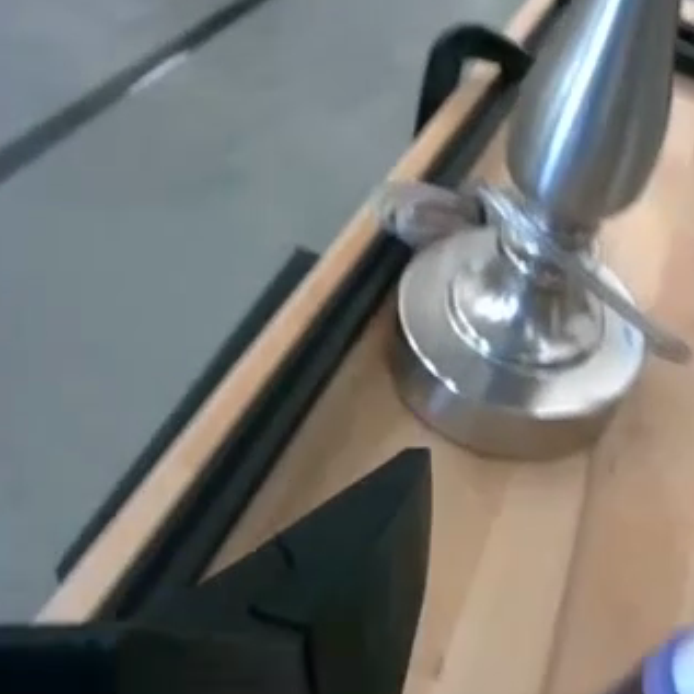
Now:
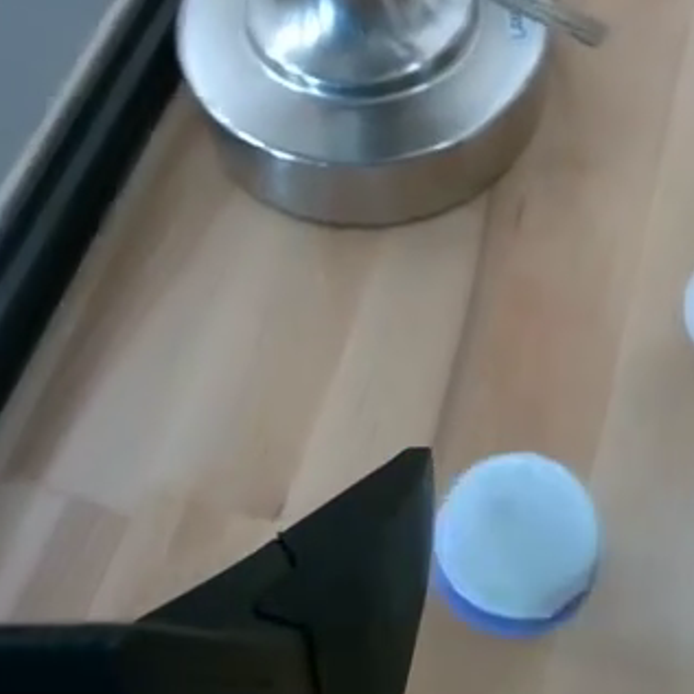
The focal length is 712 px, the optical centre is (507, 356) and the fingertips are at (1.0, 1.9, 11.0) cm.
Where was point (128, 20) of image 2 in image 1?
[370, 252]
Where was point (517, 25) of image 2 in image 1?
[621, 344]
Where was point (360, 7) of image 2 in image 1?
[534, 312]
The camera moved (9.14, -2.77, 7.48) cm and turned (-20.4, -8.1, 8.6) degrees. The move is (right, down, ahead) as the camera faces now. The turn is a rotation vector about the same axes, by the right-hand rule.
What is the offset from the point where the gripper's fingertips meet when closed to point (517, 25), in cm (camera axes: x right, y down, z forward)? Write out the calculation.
Match in image 1: (621, 344)
Lens distortion: small
Without the rotation = (621, 344) rotated by (20.4, 8.1, -8.6) degrees = (718, 45)
Shift in x = 718 − 517 = 201 px
Pixels from centre = 718 − 507 = 211 px
Depth = (focal length × move right − pixels from centre × move ahead) ÷ shift = (712 × 9.14 − 211 × 7.48) ÷ 201 = (6507.68 − 1578.28) ÷ 201 = 4929.4 ÷ 201 = 24.5 cm
Right of the camera = (x − centre x) × depth ÷ focal length = (517 − 507) × 24.5 ÷ 712 = 0.3 cm
Down from the camera = (y − centre y) × depth ÷ focal length = (25 − 356) × 24.5 ÷ 712 = -11.4 cm
From the fingertips = (right, down, depth) − fingertips = (0.3, -11.4, 24.5) − (1.0, 1.9, 11.0) = (-0.7, -13.3, 13.5) cm
Is that point where the fingertips would close? no
